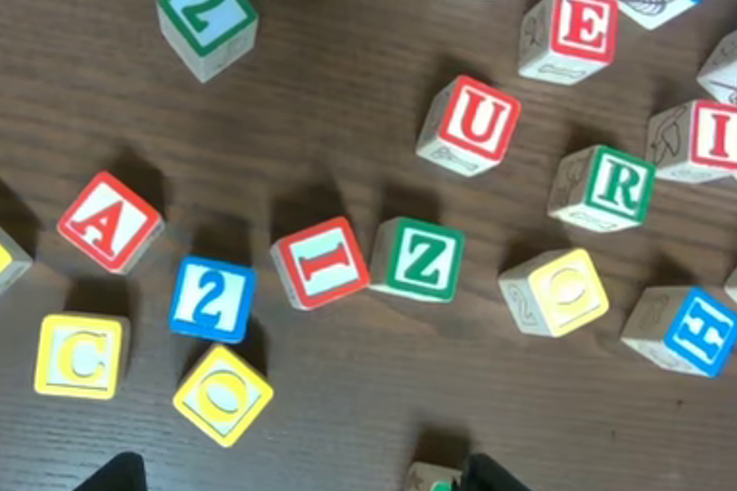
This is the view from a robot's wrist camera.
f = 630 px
After a quarter turn to the right, which edge would the wooden cube at <553, 294> be closer to, the top or bottom? -> bottom
Gripper's trailing side when heading for the wooden cube at <553, 294>, camera view: right or left? -> left
